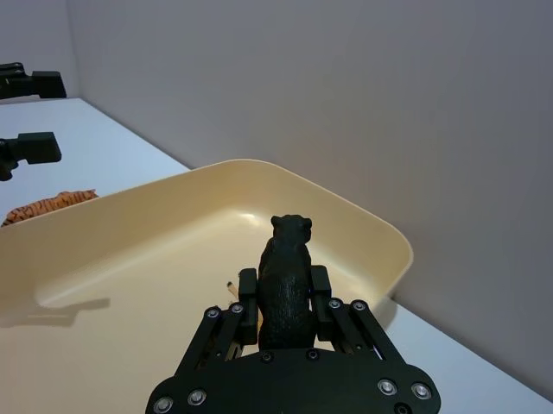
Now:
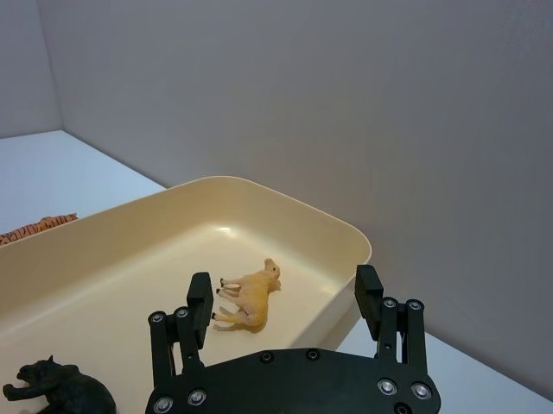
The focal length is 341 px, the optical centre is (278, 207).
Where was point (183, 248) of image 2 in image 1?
[204, 234]
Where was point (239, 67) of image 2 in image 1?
[278, 41]
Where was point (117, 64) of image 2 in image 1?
[143, 31]
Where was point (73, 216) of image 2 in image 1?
[92, 192]
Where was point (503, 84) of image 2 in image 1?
out of view
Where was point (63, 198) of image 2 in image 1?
[80, 172]
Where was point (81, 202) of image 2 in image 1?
[99, 176]
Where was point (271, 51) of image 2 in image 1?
[316, 24]
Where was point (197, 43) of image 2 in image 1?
[232, 11]
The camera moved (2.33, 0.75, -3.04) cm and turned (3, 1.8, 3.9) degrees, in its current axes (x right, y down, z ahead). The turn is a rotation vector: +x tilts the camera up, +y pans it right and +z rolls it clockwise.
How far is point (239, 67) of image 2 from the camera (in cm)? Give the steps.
In image 1: (278, 41)
Lens distortion: small
With the camera's turn undone = (278, 41) rotated by (-3, -1.8, -3.9) degrees = (257, 63)
Parallax in x = 257 - 239 = 18 px
Pixels from centre = 257 - 278 = -21 px
Depth = (focal length * move right - pixels from centre * move ahead) / parallax = (341 * 2.33 - (-21) * (-3.04)) / 18 = (794.53 - 63.84) / 18 = 730.69 / 18 = 40.6 cm
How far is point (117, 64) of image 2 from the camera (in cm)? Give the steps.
In image 1: (143, 31)
Lens distortion: small
With the camera's turn undone = (143, 31) rotated by (-3, -1.8, -3.9) degrees = (123, 61)
Parallax in x = 123 - 117 = 6 px, too small to triangulate
Depth by eye: about 54.7 cm
